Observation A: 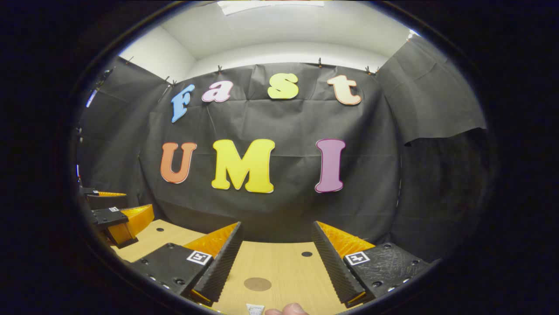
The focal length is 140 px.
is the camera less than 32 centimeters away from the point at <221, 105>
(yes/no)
no

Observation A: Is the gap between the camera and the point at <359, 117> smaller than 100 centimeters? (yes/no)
yes

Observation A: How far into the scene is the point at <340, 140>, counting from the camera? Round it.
65 centimeters

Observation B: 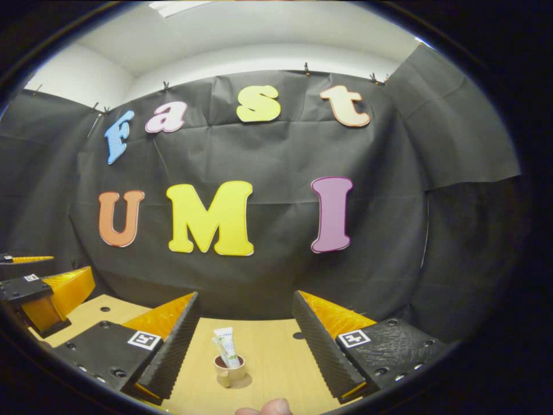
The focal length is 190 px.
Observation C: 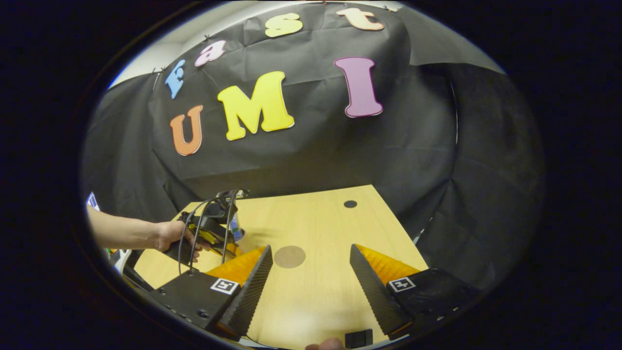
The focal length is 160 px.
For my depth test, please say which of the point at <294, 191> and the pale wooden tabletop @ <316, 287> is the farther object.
the point at <294, 191>

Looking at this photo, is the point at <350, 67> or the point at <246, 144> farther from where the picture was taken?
the point at <246, 144>

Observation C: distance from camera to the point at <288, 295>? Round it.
28 centimeters

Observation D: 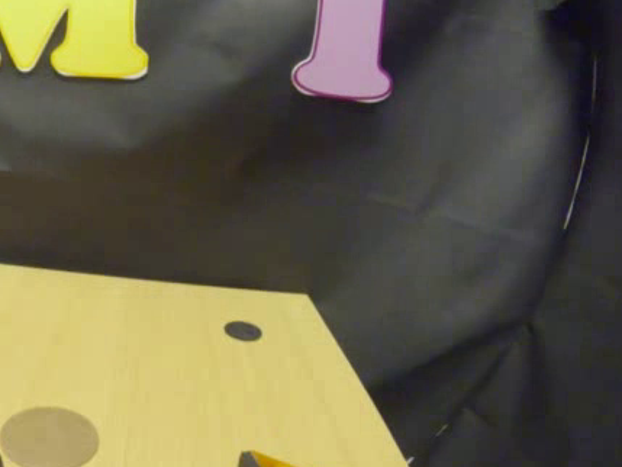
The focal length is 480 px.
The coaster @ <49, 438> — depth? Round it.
33 centimeters

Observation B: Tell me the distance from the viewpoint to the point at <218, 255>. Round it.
59 centimeters

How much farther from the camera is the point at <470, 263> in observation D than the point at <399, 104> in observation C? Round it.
22 centimeters

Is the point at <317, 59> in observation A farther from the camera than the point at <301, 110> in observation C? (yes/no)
yes

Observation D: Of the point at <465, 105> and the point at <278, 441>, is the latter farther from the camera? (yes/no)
no

